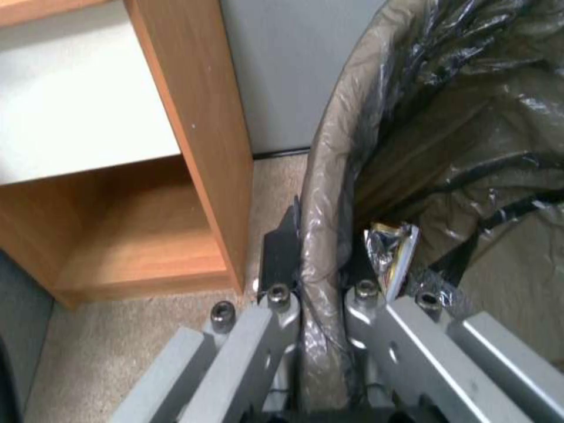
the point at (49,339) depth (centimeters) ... 55.5
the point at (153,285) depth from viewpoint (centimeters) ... 54.0
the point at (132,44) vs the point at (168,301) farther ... point at (168,301)
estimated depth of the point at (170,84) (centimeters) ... 29.7
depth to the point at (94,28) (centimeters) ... 24.8
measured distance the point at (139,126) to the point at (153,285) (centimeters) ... 29.8
